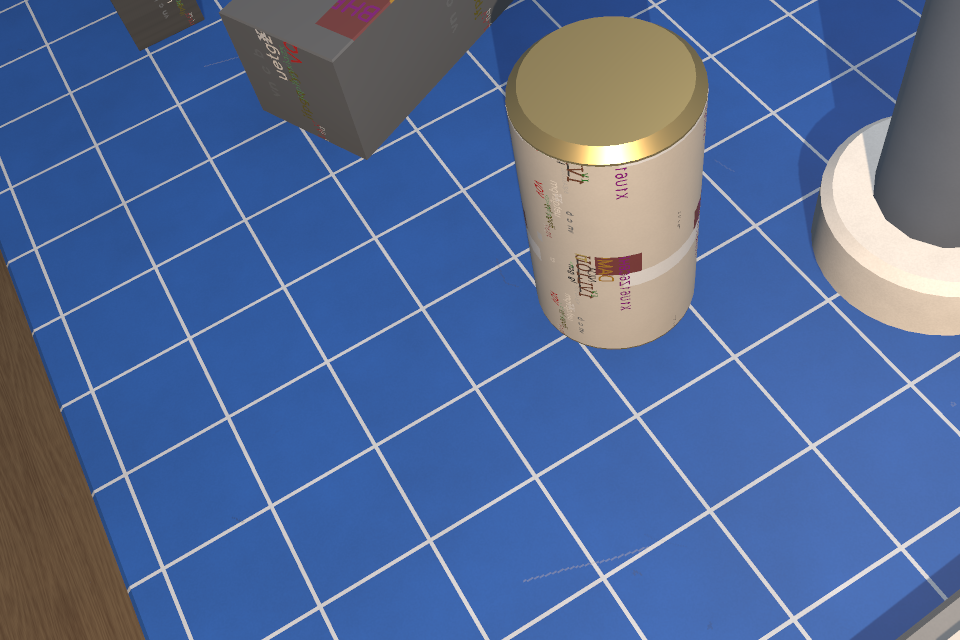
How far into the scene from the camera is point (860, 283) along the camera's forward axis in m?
0.39

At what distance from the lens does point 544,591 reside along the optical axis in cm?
36.3

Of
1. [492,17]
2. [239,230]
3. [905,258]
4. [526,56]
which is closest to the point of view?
[526,56]

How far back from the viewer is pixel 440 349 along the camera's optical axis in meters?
0.42

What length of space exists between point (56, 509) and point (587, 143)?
1.23m

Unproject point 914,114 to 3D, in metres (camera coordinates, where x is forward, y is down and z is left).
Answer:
(0.340, -0.070, -0.147)

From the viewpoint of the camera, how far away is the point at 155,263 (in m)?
0.47

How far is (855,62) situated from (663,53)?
0.631 feet

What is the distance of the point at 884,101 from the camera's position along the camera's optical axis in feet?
1.51

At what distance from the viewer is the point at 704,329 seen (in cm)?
41.1

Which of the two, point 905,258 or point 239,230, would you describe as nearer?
point 905,258

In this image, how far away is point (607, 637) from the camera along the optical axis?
1.152 feet

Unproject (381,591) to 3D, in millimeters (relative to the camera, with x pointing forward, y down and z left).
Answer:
(371, 100, 36)

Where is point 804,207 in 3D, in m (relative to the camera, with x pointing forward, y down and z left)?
(0.436, -0.049, -0.141)

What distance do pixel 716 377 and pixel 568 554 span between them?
0.305ft

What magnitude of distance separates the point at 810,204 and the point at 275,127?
0.26 metres

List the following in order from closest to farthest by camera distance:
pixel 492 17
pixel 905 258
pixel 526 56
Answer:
pixel 526 56 → pixel 905 258 → pixel 492 17

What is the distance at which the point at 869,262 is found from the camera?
37.8 centimetres

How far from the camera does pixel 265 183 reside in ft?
1.60

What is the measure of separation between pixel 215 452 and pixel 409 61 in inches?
8.00

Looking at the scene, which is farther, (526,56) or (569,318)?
(569,318)

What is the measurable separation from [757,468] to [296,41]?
26.4cm
